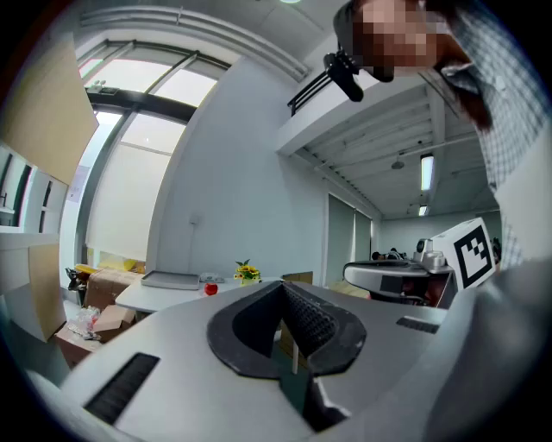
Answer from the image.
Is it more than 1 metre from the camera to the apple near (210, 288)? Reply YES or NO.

NO

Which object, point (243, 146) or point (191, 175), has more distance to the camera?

point (243, 146)

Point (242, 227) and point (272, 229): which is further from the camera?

point (272, 229)

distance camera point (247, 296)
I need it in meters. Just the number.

0.08

